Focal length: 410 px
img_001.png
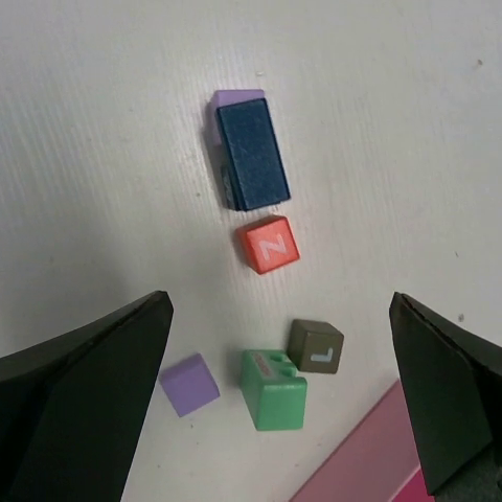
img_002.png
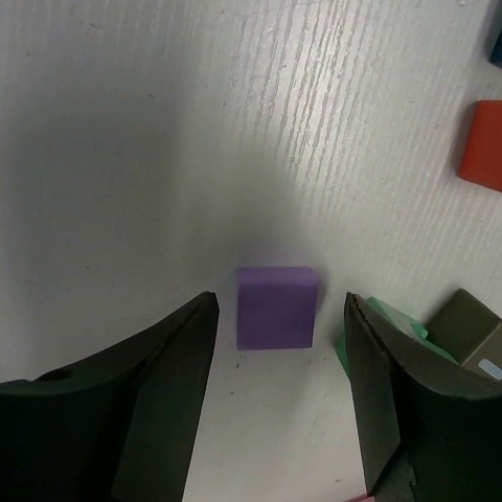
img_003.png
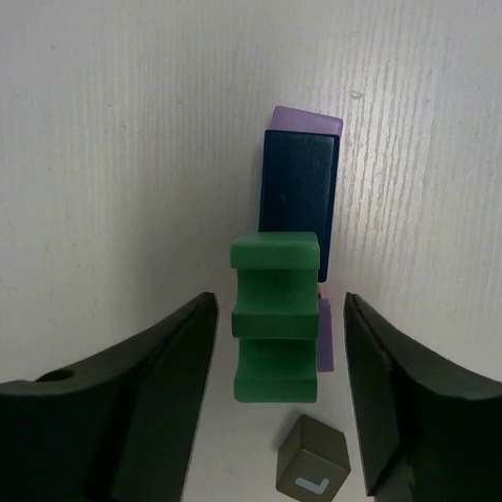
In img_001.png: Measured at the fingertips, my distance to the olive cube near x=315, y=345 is 0.14m.
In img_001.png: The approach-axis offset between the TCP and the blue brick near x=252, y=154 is 0.11m.
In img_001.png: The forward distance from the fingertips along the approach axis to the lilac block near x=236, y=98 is 0.14m.
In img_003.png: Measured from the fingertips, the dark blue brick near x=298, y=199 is 0.04m away.
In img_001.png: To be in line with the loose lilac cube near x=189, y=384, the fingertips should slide 0.06m left.
